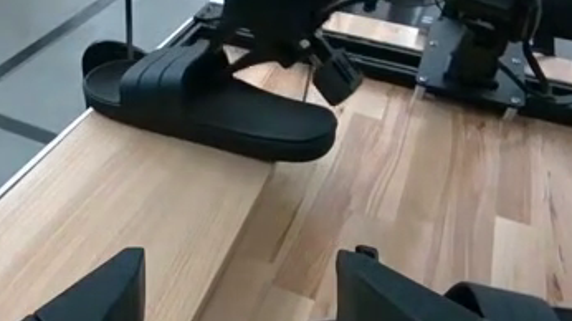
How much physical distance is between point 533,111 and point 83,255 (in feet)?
1.863

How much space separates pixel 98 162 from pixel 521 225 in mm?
411

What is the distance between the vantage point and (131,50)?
0.646m

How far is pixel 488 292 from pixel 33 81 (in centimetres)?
228.2

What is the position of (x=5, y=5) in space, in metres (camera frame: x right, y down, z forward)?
(-1.546, -0.862, 2.783)

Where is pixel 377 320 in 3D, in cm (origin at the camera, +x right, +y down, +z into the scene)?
(1.4, 2.5, 8.5)

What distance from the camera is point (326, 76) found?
48.0 cm

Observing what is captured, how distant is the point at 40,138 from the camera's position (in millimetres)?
1961

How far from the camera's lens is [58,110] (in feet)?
6.956

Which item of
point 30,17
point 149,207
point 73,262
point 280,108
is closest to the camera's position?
point 73,262

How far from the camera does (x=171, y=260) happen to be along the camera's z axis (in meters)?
0.410

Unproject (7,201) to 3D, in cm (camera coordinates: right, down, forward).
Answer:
(-24.1, 3.5, 43.1)

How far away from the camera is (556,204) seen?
590 millimetres

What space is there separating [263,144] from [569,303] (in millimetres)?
291

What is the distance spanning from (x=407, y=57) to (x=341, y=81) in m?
0.323

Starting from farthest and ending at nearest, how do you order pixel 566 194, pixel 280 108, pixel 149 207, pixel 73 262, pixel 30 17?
pixel 30 17
pixel 566 194
pixel 280 108
pixel 149 207
pixel 73 262

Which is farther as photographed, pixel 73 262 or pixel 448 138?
pixel 448 138

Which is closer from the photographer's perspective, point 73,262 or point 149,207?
point 73,262

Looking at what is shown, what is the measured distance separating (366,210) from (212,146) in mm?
164

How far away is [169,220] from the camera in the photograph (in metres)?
0.440

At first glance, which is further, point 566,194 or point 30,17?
point 30,17

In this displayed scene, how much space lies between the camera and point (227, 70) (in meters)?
0.550

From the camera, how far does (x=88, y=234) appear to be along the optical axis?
41.8 centimetres
